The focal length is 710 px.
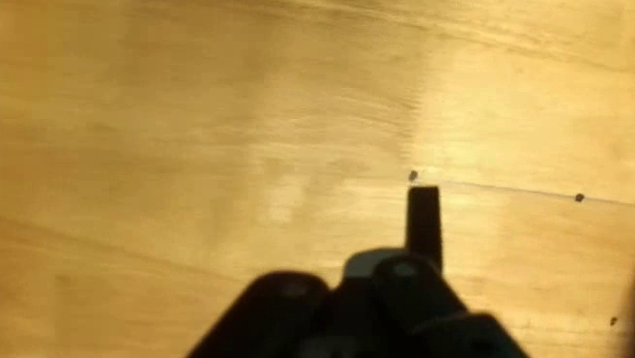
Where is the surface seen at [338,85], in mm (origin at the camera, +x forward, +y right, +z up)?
(379, 12, 50)

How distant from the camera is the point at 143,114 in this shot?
1.256 ft

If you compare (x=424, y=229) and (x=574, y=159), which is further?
(x=574, y=159)

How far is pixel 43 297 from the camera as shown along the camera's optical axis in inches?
16.26

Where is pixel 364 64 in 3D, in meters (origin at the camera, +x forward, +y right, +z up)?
(0.376, 0.025, 0.061)

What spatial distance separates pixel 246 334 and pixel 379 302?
0.023 m

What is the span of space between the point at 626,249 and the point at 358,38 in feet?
0.681

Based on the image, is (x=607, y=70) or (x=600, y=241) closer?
(x=607, y=70)

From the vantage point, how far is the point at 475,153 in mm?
392

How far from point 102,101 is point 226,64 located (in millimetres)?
65

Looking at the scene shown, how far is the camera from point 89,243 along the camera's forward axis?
1.325 ft

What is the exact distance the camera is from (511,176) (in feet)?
1.302

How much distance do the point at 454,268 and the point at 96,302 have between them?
0.655 feet

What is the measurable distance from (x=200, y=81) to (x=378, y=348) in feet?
0.918

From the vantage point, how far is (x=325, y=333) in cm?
11.6

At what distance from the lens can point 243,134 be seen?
15.22 inches

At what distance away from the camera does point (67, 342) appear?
0.421 m

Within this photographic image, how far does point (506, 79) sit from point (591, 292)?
5.74 inches

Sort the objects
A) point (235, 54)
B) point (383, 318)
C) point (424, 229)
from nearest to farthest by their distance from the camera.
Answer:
point (383, 318), point (424, 229), point (235, 54)

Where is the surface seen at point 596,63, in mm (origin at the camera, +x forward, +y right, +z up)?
(377, 156, 65)

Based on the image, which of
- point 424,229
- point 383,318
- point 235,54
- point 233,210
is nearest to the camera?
point 383,318

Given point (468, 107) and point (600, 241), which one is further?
point (600, 241)

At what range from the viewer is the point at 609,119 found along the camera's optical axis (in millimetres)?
388
